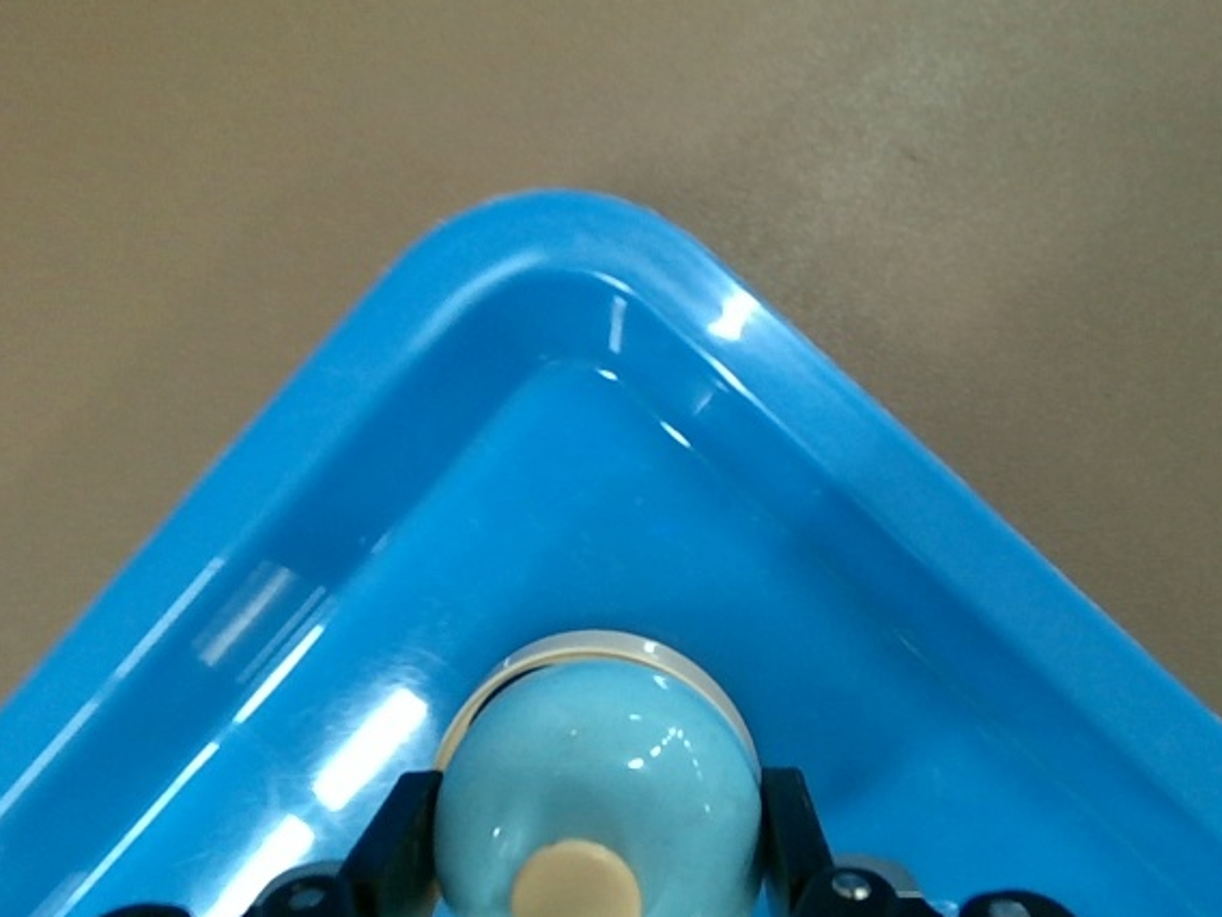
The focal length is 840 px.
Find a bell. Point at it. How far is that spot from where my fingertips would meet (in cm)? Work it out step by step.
Where the fingertips would meet: at (599, 806), depth ≈ 16.4 cm
Bell: at (588, 812), depth ≈ 13.1 cm
Forward = object depth - fingertip depth = 13.1 - 16.4 = -3.3 cm
Right of the fingertips ≈ 0.0 cm
Down from the fingertips ≈ -1.1 cm
Total distance = sqrt(forward^2 + right^2 + down^2) = sqrt((-3.3)^2 + 0.0^2 + (-1.1)^2) = 3.5 cm
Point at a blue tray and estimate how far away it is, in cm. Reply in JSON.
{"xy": [541, 224], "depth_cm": 13.8}
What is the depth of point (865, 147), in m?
0.168
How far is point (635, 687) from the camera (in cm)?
14.3
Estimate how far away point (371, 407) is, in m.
0.138
